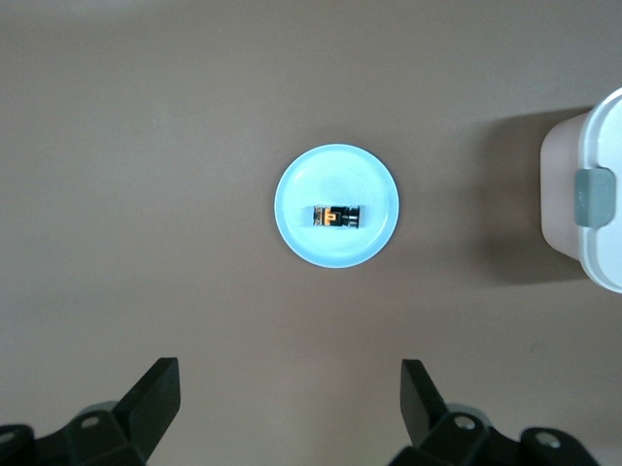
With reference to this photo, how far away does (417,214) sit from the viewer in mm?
582

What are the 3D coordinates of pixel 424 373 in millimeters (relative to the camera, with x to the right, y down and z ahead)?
(39, 49, 135)

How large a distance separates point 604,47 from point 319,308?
562 mm

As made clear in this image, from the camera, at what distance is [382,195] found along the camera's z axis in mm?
570

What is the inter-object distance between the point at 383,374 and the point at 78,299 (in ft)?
1.733

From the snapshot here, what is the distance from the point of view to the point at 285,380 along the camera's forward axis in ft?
2.094

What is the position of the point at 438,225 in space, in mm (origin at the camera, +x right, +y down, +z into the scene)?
(193, -18, 583)

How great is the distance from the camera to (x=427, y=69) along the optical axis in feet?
1.789

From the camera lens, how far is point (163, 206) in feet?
1.958

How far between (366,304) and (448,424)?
0.511 meters

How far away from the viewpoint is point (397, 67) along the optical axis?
1.793ft

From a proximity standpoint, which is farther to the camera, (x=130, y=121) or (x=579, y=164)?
(x=130, y=121)

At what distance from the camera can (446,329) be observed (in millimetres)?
611

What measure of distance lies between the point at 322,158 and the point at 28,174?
47.0 centimetres

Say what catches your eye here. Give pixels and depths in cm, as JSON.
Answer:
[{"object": "white lidded box", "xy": [593, 194], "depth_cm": 41.1}, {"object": "orange switch", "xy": [336, 217], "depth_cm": 55.1}, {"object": "light blue plate", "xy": [336, 165], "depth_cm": 56.9}]

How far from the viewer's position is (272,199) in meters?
0.588

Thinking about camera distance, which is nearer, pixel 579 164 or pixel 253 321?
pixel 579 164
